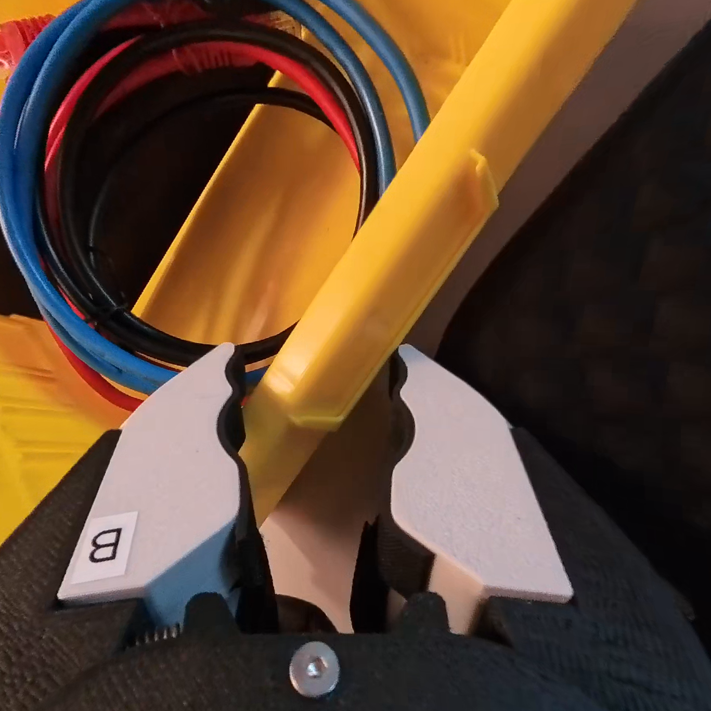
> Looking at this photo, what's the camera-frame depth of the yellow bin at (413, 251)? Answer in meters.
0.107 meters or so.
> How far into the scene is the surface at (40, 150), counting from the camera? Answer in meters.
Roughly 0.135 meters from the viewpoint.
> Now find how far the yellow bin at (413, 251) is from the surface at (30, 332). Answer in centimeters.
Around 19.5 centimeters, point to point.
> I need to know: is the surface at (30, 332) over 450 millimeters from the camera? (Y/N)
N.
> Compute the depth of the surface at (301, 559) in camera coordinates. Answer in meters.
0.151 meters from the camera.
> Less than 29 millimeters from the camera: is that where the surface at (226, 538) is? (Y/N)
N.
